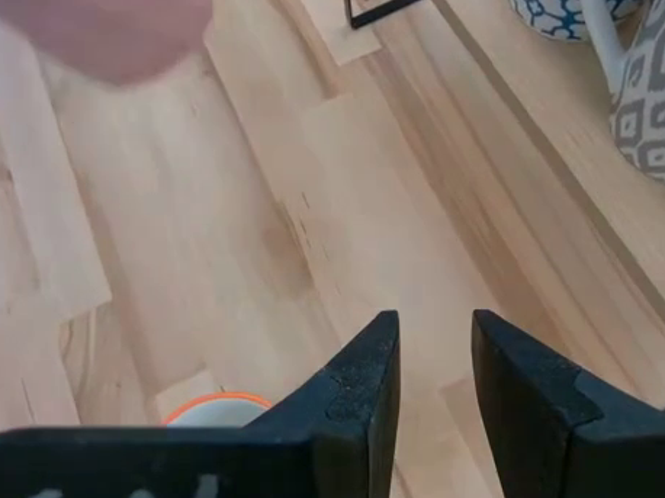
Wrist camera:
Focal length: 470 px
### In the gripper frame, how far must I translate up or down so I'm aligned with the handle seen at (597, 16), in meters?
Move 0.077 m up.

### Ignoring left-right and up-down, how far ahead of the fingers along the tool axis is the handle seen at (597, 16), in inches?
4.4 in forward.

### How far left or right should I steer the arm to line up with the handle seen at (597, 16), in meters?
Around 0.070 m to the right.

